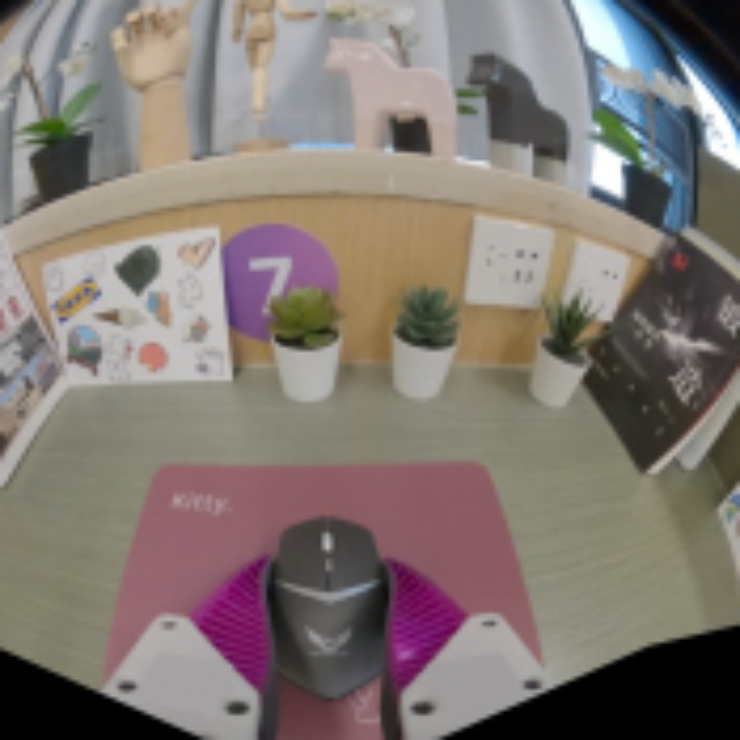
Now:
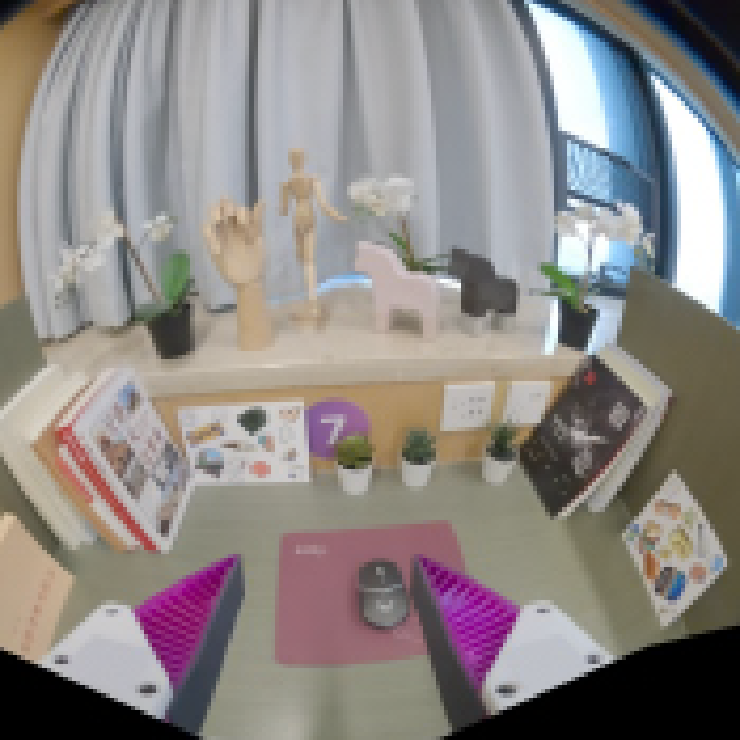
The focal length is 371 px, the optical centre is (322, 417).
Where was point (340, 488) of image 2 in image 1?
[282, 392]
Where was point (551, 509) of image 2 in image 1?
[640, 459]
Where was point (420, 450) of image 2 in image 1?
[429, 323]
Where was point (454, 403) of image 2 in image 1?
[489, 254]
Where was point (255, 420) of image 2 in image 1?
[142, 269]
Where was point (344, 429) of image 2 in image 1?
[290, 281]
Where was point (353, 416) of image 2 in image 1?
[306, 259]
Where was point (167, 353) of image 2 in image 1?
[48, 195]
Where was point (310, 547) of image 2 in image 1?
[202, 496]
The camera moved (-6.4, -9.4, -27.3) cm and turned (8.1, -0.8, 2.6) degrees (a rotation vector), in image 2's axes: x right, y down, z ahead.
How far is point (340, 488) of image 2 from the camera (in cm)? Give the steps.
Match in image 1: (282, 392)
Lens distortion: small
Corrected for the turn = (282, 392) rotated by (-8.1, 0.8, -2.6) degrees = (287, 446)
Parallax in x = 287 - 340 = -53 px
Pixels from centre = 287 - 322 = -35 px
Depth = (focal length * move right - pixels from centre * move ahead) / parallax = (371 * (-6.4) - (-35) * (-27.3)) / (-53) = (-2374.4 - 955.5) / (-53) = -3329.9 / (-53) = 62.8 cm
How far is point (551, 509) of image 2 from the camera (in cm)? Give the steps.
Match in image 1: (640, 459)
Lens distortion: too large to triangulate
Depth by eye: about 52.3 cm
